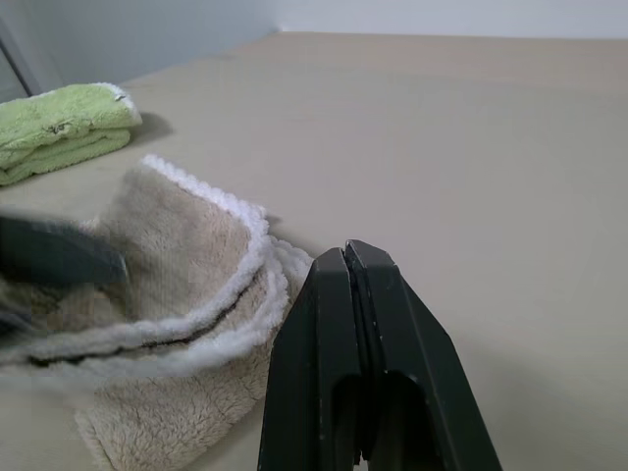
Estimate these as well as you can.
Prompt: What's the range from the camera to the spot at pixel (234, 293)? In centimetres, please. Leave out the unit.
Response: 12.1

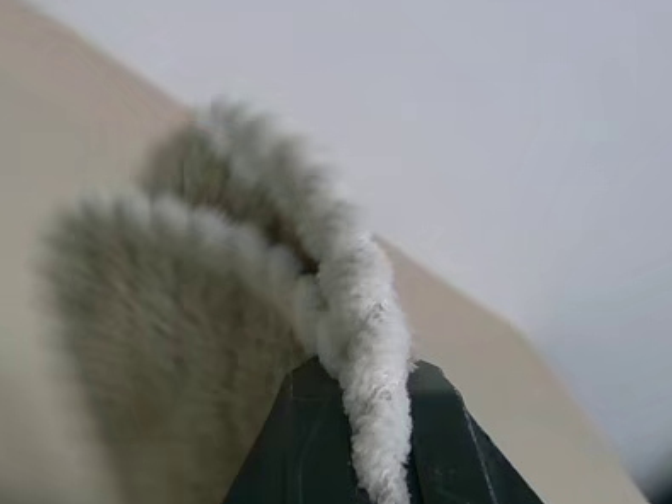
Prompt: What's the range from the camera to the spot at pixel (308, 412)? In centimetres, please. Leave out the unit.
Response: 6.8

